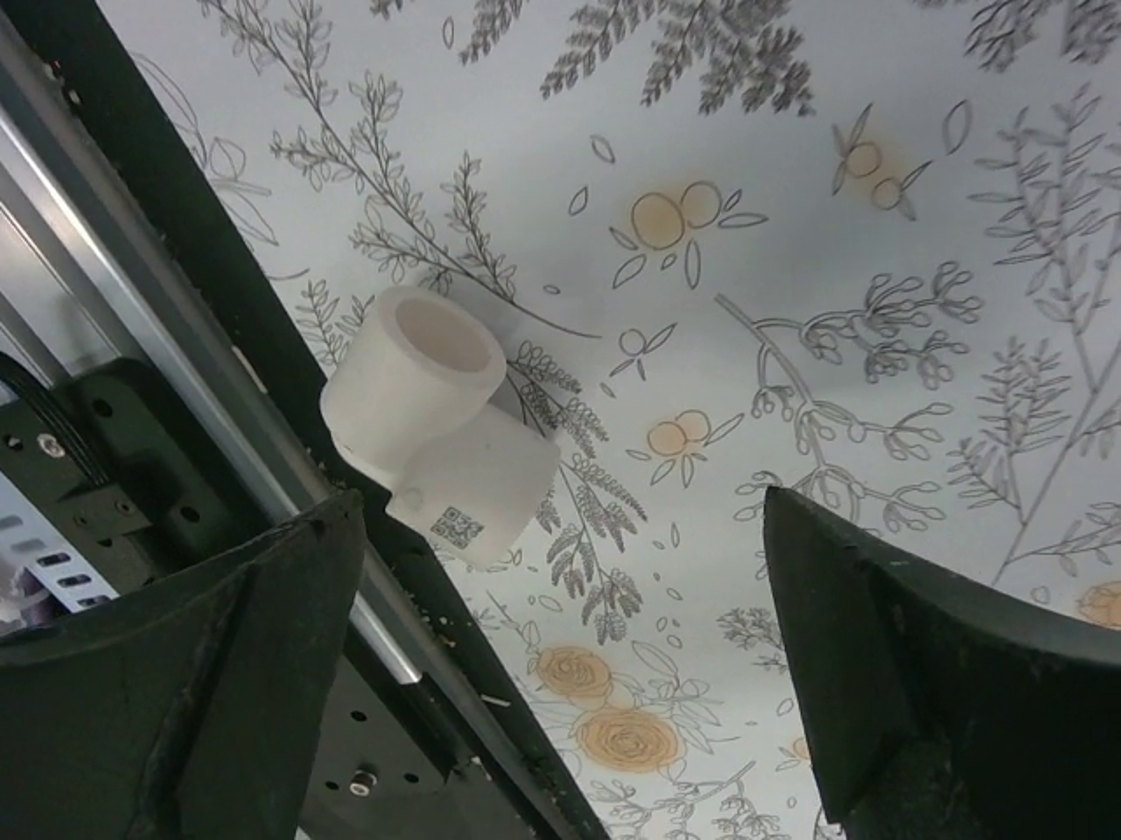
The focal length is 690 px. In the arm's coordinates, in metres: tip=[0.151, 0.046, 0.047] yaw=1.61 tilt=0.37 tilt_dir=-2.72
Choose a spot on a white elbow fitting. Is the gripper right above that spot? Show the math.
White elbow fitting: at (465, 471)
Spot straight below the gripper: (584, 423)
Offset right in the picture ≈ -0.024 m
Offset up in the picture ≈ 0.004 m
Picture right, in the arm's axes = (cos(yaw), sin(yaw)) = (cos(1.61), sin(1.61)) = (-0.039, 0.999)
Picture up, in the arm's axes = (-sin(yaw), cos(yaw)) = (-0.999, -0.039)
Move = offset right × picture right + offset up × picture up = -0.024 × (-0.039, 0.999) + 0.004 × (-0.999, -0.039) = (-0.003, -0.024) m
New position = tip + move = (0.151, 0.046) + (-0.003, -0.024) = (0.148, 0.022) m
Length of the move = √((-0.003)² + (-0.024)²) = 0.024 m
Lined up (within 0.02 m)? 0.024 ≥ 0.02, so no
